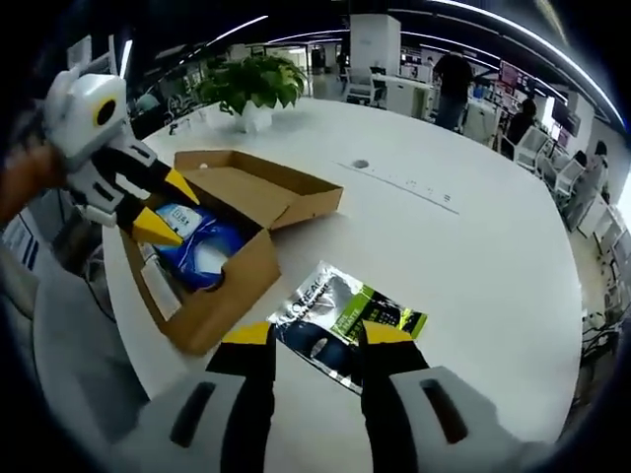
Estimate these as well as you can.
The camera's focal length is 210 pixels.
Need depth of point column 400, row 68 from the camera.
373.1 centimeters.

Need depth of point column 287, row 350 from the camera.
20.7 centimeters.

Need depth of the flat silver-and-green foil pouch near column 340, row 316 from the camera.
23.1 centimeters.

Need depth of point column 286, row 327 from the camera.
22.5 centimeters.

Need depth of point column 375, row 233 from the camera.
31.8 centimeters.

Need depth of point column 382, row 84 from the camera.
245.7 centimeters.

